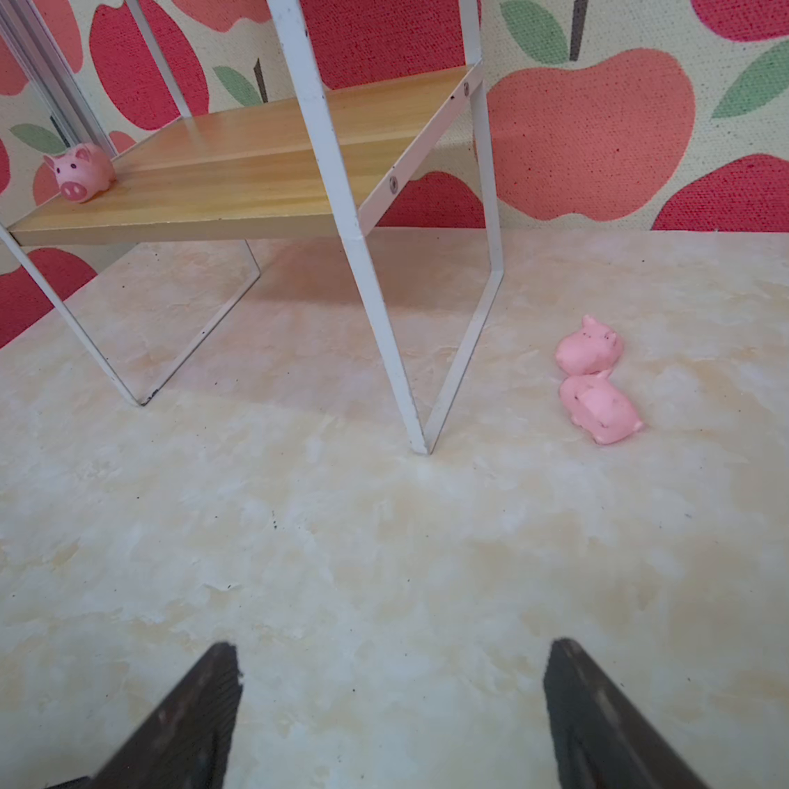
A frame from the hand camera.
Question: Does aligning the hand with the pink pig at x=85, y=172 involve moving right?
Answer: No.

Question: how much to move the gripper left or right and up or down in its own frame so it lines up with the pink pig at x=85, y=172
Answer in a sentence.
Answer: Move 0.205 m to the left and 0.072 m up.

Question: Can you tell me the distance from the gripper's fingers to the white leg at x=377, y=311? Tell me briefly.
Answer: 0.167 m.

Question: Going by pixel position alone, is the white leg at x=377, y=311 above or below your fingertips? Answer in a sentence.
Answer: In the photo, the white leg at x=377, y=311 is above the fingertips.

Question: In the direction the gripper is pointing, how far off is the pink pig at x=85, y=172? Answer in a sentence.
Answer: That'd be 0.290 m.

